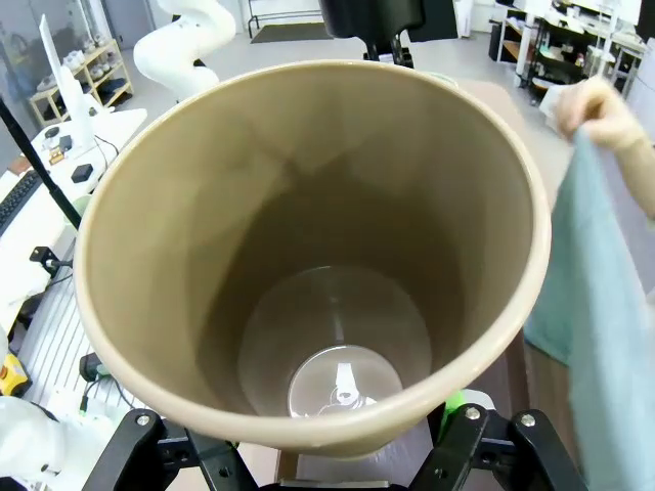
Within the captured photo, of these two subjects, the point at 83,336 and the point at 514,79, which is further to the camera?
the point at 514,79

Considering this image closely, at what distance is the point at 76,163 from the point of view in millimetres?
923

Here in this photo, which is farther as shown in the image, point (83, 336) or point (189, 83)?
point (189, 83)

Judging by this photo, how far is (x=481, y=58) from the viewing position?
3007 mm

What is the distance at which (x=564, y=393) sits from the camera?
15.16 inches

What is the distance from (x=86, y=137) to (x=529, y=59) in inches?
118.87

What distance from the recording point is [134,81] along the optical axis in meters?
3.185

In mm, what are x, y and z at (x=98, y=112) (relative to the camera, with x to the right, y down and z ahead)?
(-825, -504, 1063)

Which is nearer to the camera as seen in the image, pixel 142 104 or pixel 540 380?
pixel 540 380

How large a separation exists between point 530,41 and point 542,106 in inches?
25.80

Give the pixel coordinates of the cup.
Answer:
[318,257]

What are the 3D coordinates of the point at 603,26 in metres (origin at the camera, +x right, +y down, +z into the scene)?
(2.190, -1.847, 1.990)

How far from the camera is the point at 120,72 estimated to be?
9.490 feet

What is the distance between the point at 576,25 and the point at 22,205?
3.368 m

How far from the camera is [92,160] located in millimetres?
923

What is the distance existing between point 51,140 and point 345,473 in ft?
4.632

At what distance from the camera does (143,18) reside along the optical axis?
12.243ft

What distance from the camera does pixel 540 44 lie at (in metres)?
2.208
